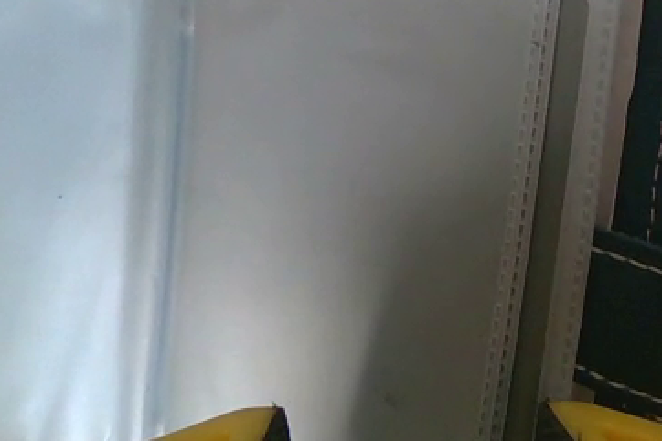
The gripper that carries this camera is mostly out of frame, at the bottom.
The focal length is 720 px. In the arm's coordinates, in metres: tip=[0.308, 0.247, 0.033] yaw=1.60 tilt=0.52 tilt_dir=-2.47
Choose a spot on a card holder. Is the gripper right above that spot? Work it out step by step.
Card holder: at (364, 187)
Spot straight below the gripper: (432, 416)
Offset right in the image ~ -0.009 m
Offset up in the image ~ 0.033 m
Image right, in the arm's axes = (cos(yaw), sin(yaw)) = (cos(1.60), sin(1.60)) = (-0.029, 1.000)
Image up, in the arm's axes = (-sin(yaw), cos(yaw)) = (-1.000, -0.029)
Move = offset right * image right + offset up * image up = -0.009 * (-0.029, 1.000) + 0.033 * (-1.000, -0.029) = (-0.033, -0.010) m
Target = tip + move = (0.308, 0.247) + (-0.033, -0.010) = (0.275, 0.237) m
Distance to move = sqrt((-0.033)**2 + (-0.010)**2) = 0.034 m
Lined up (within 0.02 m)? 0.034 >= 0.02, so no
